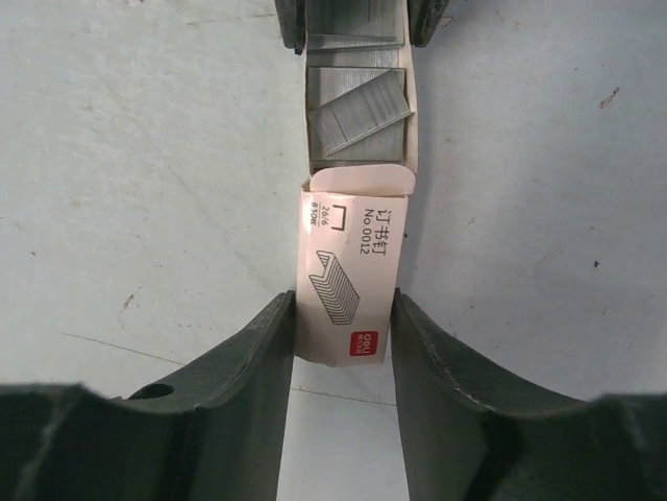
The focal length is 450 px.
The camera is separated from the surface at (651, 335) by 16cm.
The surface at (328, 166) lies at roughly 12cm from the camera.
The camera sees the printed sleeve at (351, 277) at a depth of 13cm.
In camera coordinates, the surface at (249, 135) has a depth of 13cm.
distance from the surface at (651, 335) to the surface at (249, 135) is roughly 16cm
